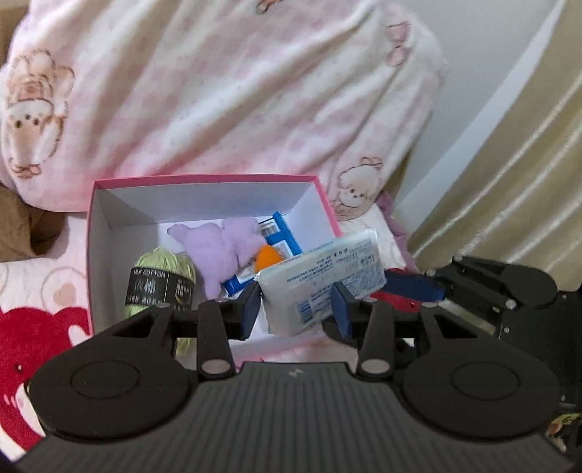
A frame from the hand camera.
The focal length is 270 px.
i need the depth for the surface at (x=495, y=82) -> About 24 in.
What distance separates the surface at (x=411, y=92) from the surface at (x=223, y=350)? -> About 16 in.
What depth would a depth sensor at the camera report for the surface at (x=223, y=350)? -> About 3 in.
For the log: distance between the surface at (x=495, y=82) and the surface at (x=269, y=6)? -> About 33 in.
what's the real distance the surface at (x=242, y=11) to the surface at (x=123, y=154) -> About 8 in.
